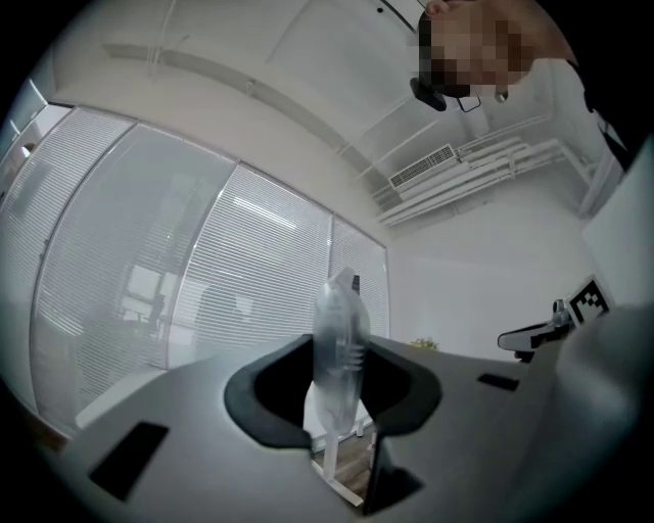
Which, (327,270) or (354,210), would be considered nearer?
(327,270)

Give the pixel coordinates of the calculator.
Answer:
[340, 351]

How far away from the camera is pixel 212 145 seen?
32.75 inches

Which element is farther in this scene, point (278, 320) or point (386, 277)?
point (386, 277)

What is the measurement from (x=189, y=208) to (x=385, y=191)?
7.734 ft

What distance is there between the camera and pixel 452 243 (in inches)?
66.50

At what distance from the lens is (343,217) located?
1641 mm

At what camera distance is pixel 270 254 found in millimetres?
1044

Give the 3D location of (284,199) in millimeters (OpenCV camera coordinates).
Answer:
(-372, -530, 1220)

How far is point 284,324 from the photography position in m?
0.998

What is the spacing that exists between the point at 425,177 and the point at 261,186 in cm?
181.8

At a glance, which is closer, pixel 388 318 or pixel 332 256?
pixel 332 256

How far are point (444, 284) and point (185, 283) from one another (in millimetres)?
2422

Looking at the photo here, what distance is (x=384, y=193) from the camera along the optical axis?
219.0cm

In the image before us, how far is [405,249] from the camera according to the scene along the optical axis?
215.2 cm

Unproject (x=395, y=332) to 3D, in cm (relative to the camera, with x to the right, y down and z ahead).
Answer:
(88.1, 92.2, 182.6)

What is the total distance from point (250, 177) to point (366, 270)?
146.6 centimetres

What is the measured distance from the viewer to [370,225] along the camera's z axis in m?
1.981
